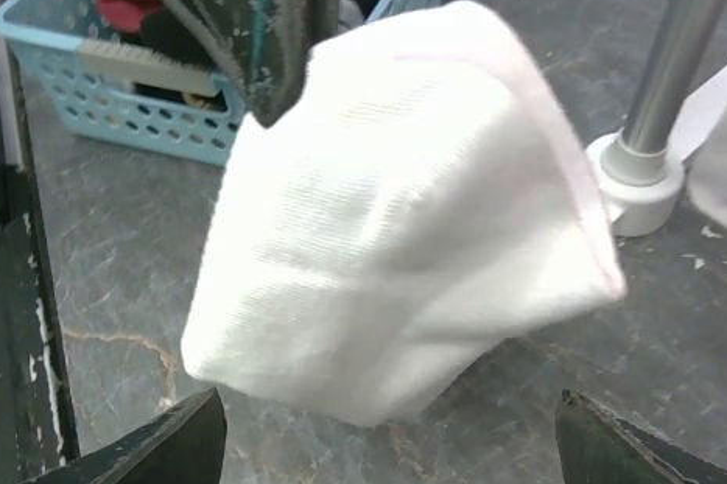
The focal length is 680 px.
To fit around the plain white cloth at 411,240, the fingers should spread 10 centimetres.
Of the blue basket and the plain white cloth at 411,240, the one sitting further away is the blue basket.
